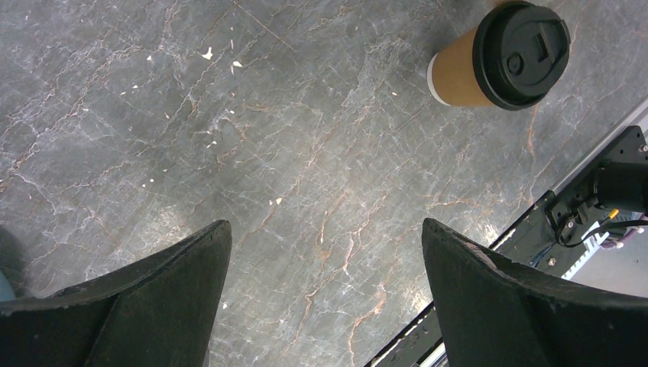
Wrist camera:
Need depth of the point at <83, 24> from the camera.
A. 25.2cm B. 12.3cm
A
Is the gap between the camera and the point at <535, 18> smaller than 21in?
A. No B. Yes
B
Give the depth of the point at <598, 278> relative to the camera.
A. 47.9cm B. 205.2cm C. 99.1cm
A
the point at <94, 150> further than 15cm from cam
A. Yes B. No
A
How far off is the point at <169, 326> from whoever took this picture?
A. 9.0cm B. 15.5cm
A
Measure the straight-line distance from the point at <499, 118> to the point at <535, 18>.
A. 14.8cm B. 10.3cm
A
